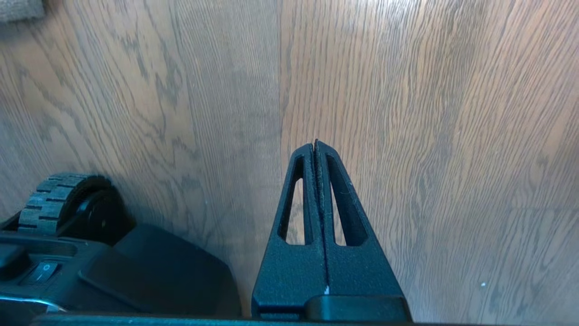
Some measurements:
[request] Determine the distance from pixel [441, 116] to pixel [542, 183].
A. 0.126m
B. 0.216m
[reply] B
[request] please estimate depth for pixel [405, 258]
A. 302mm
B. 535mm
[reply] B
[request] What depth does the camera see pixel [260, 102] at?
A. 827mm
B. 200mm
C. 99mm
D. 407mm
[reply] D
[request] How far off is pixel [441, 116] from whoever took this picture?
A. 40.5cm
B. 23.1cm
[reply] A
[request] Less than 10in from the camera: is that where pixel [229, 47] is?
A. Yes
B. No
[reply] B
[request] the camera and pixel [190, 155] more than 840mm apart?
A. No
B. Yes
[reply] A
